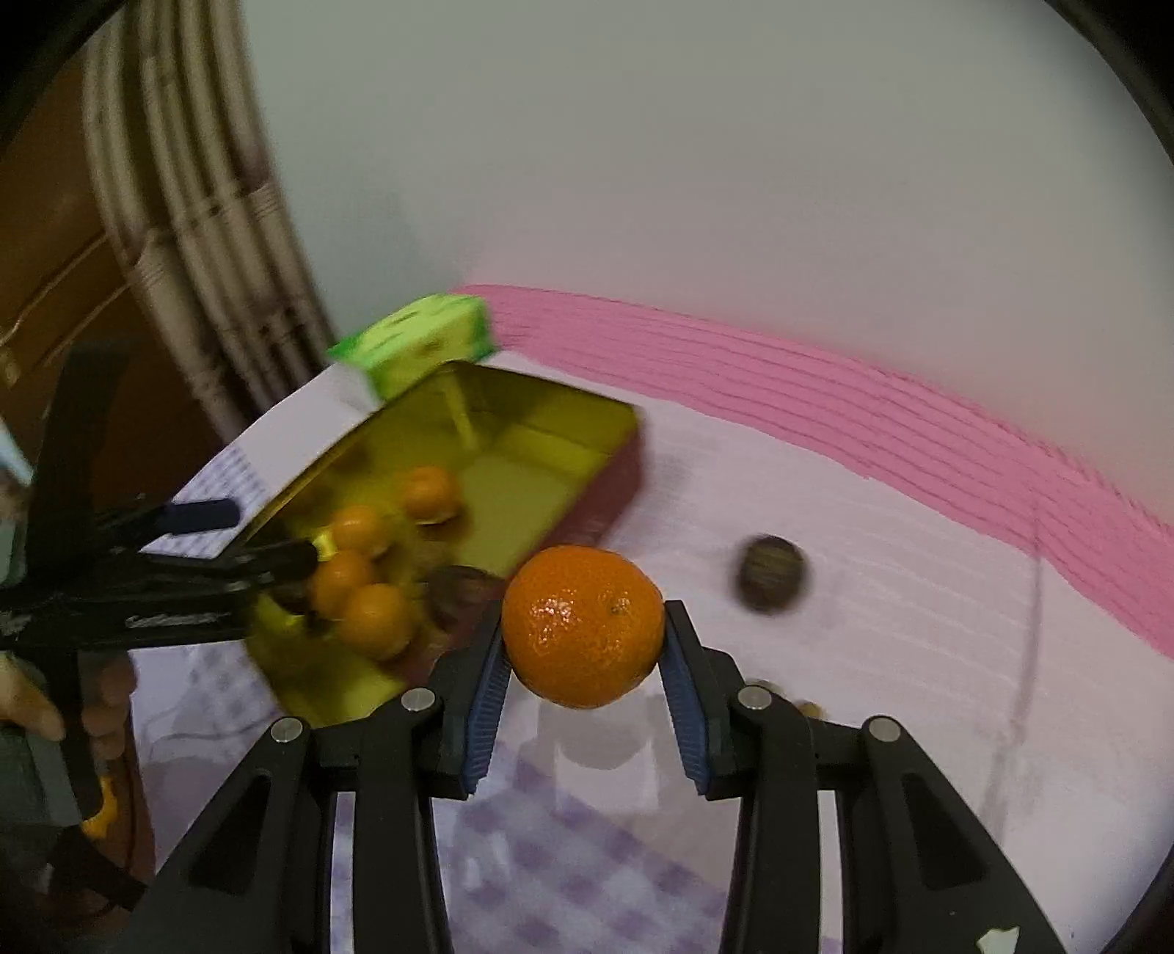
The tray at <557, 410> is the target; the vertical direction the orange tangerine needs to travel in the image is up.
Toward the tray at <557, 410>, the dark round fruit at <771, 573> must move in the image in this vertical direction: up.
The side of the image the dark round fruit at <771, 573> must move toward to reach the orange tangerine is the left.
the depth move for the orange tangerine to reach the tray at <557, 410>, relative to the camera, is farther
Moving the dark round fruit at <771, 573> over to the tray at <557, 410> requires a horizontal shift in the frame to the left.
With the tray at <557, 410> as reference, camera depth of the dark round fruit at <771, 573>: closer.
